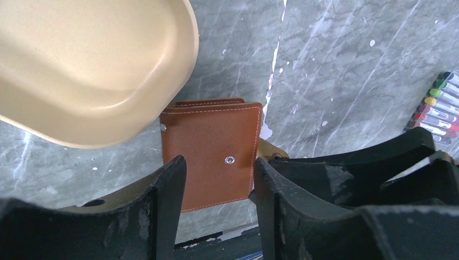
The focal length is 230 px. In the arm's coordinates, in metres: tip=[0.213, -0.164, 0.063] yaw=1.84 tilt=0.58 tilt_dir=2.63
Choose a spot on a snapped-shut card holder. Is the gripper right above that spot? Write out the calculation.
Snapped-shut card holder: pixel (209, 127)
Where the gripper would land: (199, 131)
Error right in the picture ≈ 0.008 m
Error up in the picture ≈ 0.003 m
Picture right, in the arm's axes = (cos(yaw), sin(yaw)) = (cos(1.84), sin(1.84)) = (-0.266, 0.964)
Picture up, in the arm's axes = (-sin(yaw), cos(yaw)) = (-0.964, -0.266)
Move = error right × picture right + error up × picture up = 0.008 × (-0.266, 0.964) + 0.003 × (-0.964, -0.266) = (-0.005, 0.007) m
Goal = tip + move = (0.213, -0.164) + (-0.005, 0.007) = (0.208, -0.157) m
Distance to move = √((-0.005)² + 0.007²) = 0.009 m
Lined up (within 0.02 m)? 0.009 < 0.02, so yes
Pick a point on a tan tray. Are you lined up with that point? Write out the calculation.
Tan tray: pixel (98, 55)
Where the gripper would land: (199, 131)
Error right in the picture ≈ -0.059 m
Error up in the picture ≈ 0.059 m
Picture right, in the arm's axes = (cos(yaw), sin(yaw)) = (cos(1.84), sin(1.84)) = (-0.266, 0.964)
Picture up, in the arm's axes = (-sin(yaw), cos(yaw)) = (-0.964, -0.266)
Move = error right × picture right + error up × picture up = -0.059 × (-0.266, 0.964) + 0.059 × (-0.964, -0.266) = (-0.041, -0.073) m
Goal = tip + move = (0.213, -0.164) + (-0.041, -0.073) = (0.172, -0.237) m
Distance to move = √((-0.041)² + (-0.073)²) = 0.084 m
Lined up (within 0.02 m)? 0.084 ≥ 0.02, so no
